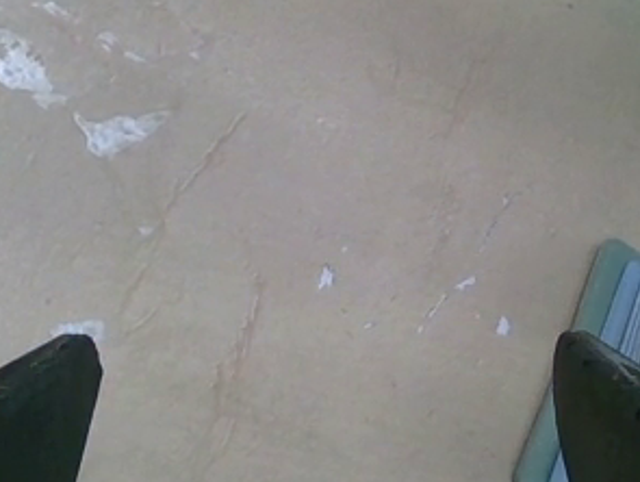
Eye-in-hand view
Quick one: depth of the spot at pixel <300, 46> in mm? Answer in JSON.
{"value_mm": 309}
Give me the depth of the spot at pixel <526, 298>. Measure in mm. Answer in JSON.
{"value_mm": 320}
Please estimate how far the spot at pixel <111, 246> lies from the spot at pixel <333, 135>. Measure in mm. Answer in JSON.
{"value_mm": 87}
